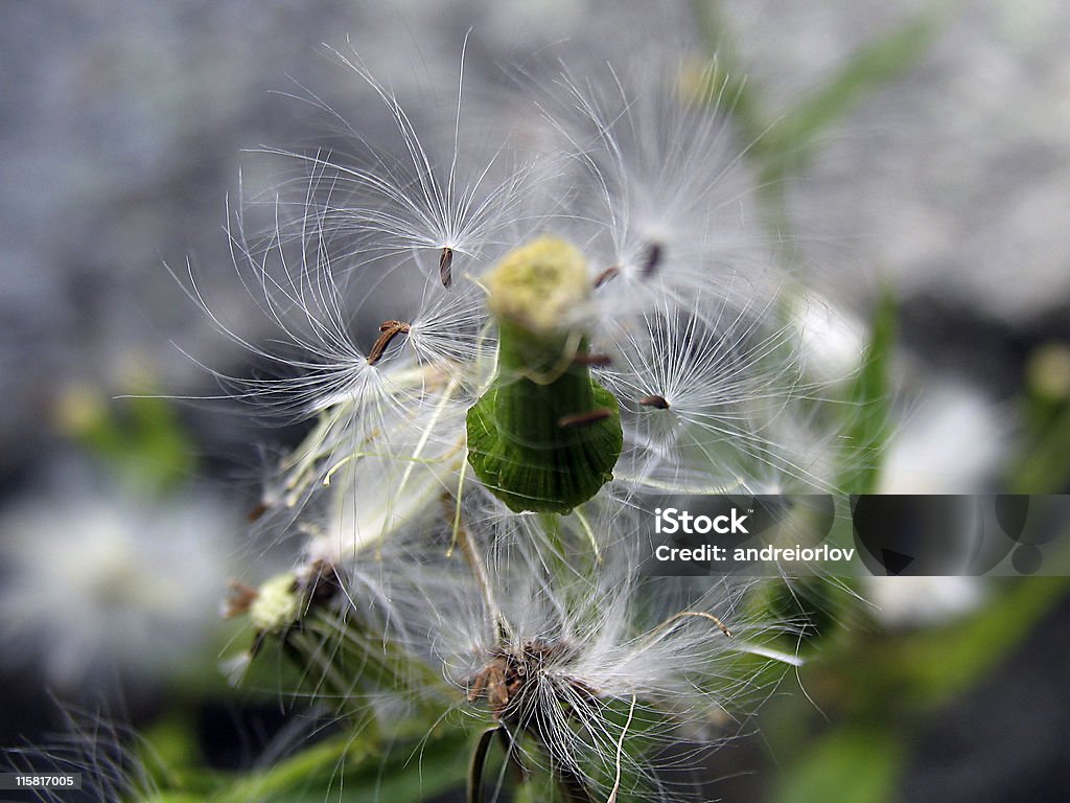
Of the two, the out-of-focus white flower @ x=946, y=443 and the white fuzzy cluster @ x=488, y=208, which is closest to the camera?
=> The white fuzzy cluster
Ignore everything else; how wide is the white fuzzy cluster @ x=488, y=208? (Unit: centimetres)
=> Approximately 1.9 centimeters
